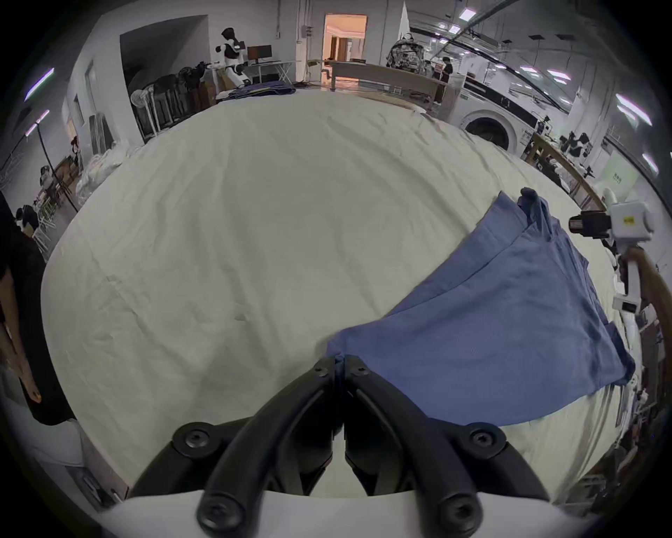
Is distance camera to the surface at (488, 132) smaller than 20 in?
No.
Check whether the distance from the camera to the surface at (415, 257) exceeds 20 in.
No.
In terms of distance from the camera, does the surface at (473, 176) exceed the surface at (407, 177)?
Yes.
